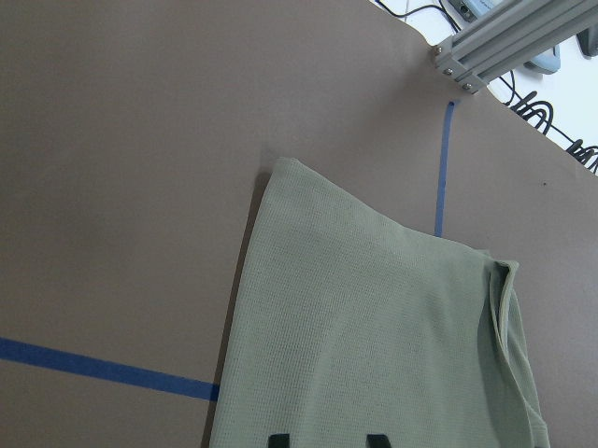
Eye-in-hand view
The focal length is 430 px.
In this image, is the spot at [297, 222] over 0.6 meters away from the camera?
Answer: Nope
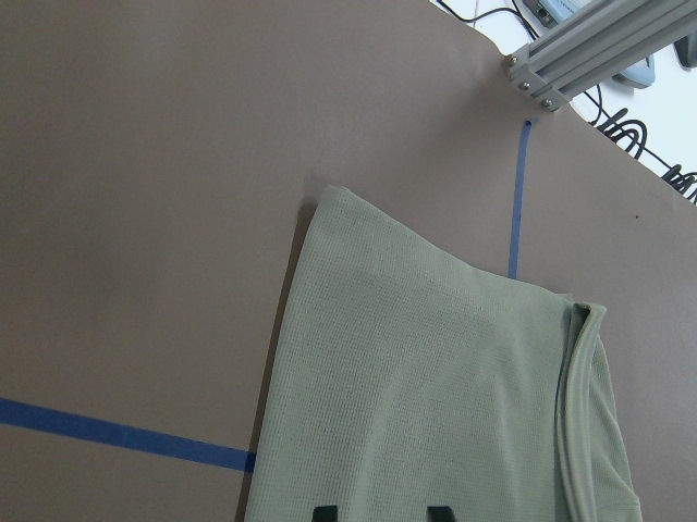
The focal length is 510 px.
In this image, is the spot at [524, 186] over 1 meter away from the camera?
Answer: Nope
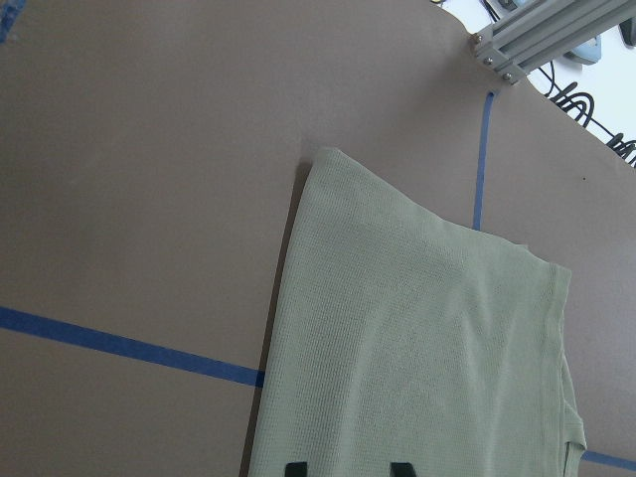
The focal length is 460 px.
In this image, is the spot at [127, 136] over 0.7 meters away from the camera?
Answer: Nope
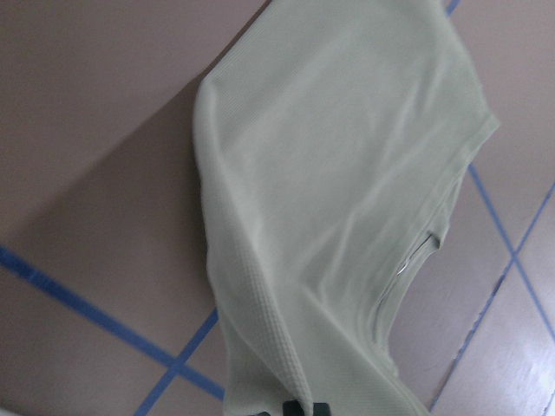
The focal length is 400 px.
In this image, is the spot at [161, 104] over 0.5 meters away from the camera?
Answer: Nope
